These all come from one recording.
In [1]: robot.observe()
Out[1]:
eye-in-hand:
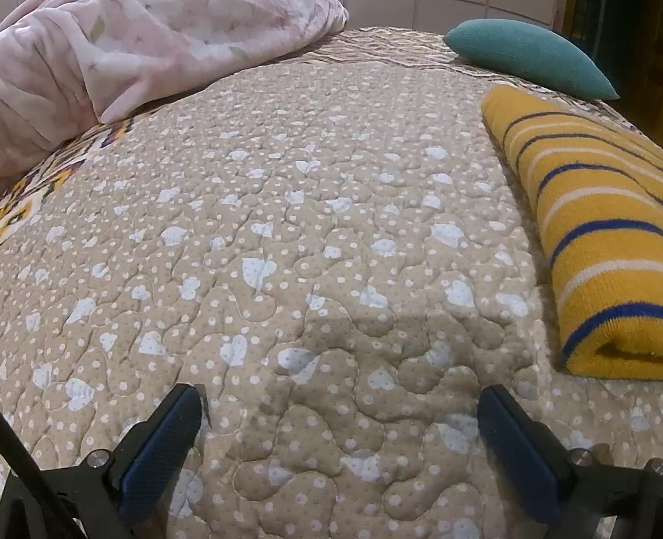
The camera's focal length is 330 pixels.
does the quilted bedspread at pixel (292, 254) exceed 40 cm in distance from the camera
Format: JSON {"result": false}
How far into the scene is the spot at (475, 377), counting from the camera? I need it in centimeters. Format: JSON {"result_cm": 11.2}
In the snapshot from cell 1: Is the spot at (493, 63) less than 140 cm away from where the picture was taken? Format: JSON {"result": true}
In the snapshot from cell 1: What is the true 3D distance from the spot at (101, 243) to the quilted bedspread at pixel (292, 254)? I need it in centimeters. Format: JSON {"result_cm": 12.7}
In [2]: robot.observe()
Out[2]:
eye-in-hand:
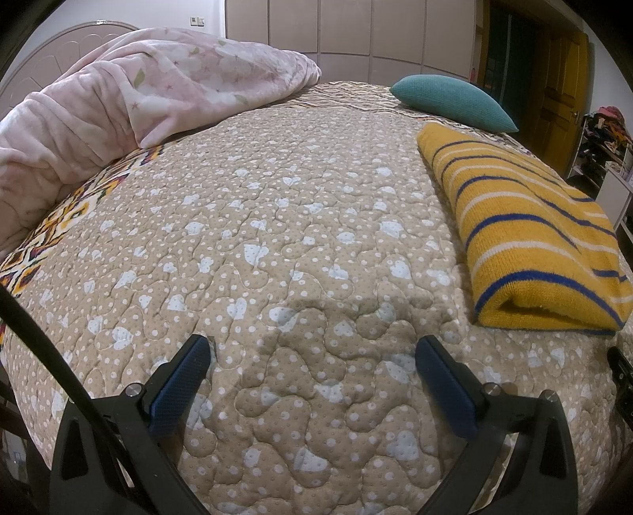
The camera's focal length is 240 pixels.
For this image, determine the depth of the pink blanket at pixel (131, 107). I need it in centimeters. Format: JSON {"result_cm": 29.2}
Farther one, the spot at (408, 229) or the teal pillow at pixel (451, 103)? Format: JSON {"result": "teal pillow at pixel (451, 103)"}
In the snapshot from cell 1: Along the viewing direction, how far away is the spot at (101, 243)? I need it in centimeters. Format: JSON {"result_cm": 17.2}
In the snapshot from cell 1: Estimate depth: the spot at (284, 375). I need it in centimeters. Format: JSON {"result_cm": 11.8}
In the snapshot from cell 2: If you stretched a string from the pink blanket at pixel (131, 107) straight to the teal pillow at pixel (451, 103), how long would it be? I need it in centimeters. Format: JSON {"result_cm": 81.8}
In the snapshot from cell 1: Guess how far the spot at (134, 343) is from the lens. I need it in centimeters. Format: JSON {"result_cm": 12.7}
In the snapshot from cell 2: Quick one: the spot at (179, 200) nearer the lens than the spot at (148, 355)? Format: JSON {"result": false}
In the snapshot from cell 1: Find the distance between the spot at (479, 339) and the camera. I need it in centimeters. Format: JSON {"result_cm": 12.4}
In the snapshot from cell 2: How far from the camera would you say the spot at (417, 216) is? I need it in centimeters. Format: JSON {"result_cm": 18.3}
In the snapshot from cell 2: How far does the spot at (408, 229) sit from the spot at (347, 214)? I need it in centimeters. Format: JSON {"result_cm": 4.9}
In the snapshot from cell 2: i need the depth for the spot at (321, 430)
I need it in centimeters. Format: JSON {"result_cm": 8.8}
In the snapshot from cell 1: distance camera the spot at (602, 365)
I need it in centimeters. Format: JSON {"result_cm": 9.4}
